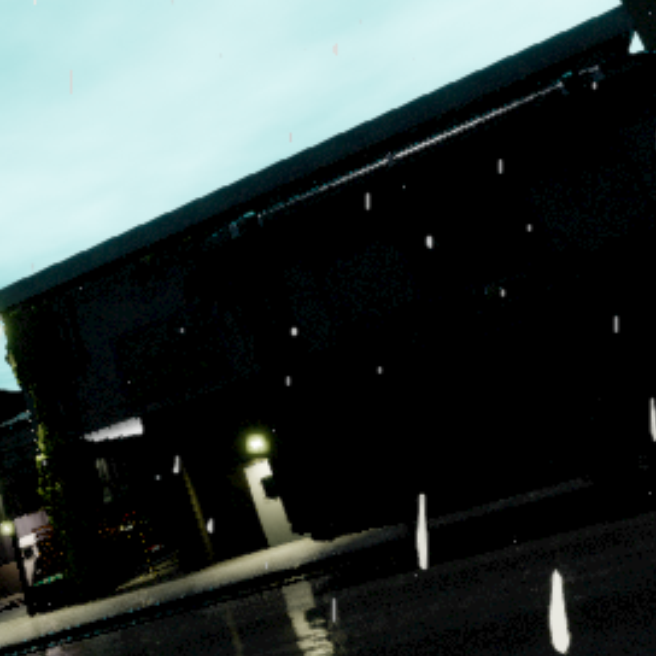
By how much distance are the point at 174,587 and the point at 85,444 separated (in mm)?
6134

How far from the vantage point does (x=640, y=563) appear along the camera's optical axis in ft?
39.8

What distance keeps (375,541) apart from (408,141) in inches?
456

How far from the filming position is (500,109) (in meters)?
21.6

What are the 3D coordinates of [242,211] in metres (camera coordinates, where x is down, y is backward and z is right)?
(-3.85, -24.49, -2.90)

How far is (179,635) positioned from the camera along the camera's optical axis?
16.6 m

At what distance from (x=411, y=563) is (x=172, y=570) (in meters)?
12.6

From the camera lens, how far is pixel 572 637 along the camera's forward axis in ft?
32.3

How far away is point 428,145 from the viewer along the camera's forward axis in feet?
71.9

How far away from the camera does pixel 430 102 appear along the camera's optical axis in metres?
22.5

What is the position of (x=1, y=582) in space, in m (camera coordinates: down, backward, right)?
(12.75, -38.53, -16.77)

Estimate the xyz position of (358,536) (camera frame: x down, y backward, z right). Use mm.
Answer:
(5138, -20993, 493)

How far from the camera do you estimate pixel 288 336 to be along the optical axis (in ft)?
79.5

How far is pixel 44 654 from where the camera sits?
19.3 metres

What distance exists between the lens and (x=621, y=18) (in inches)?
847
